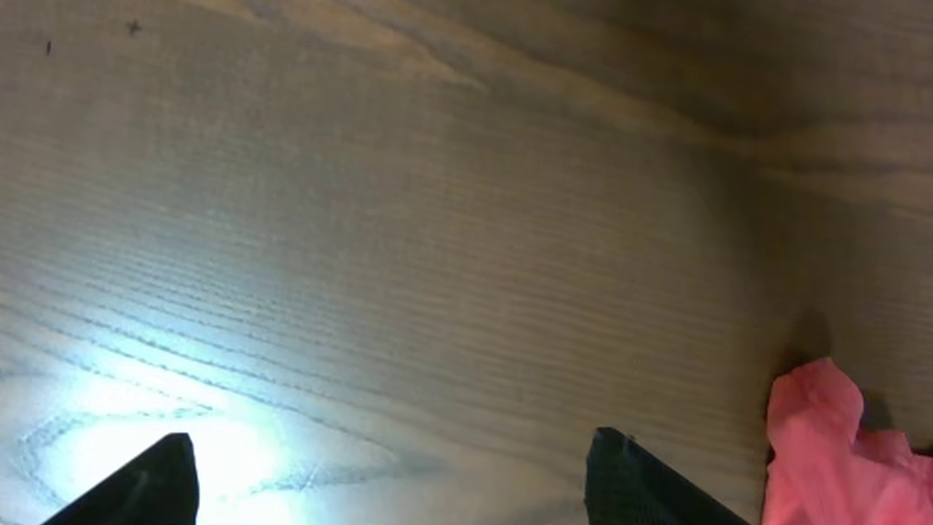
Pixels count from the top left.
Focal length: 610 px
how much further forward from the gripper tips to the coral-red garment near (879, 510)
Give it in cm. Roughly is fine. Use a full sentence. The approach-axis offset between the TCP and the coral-red garment near (879, 510) is 14cm.
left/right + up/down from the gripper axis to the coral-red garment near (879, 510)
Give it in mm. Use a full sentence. The alignment correction needed for the coral-red garment near (879, 510) in the gripper frame is 229mm right and 154mm down.
